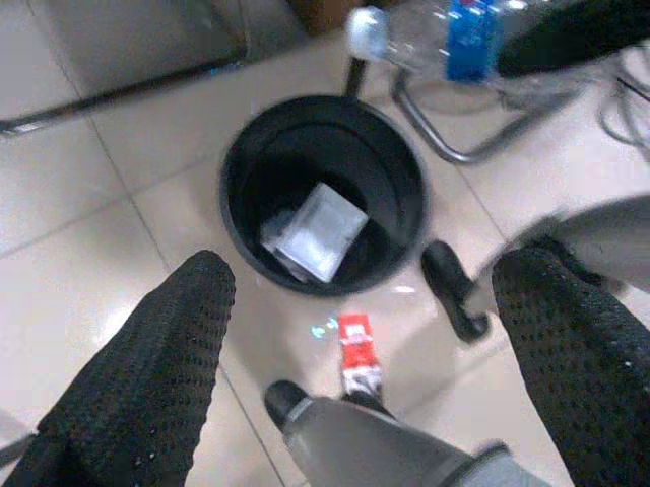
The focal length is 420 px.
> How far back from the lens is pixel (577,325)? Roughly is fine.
7 cm
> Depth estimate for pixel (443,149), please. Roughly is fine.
74 cm
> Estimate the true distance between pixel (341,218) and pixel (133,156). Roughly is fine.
37 cm
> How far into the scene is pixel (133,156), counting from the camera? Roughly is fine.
70 cm
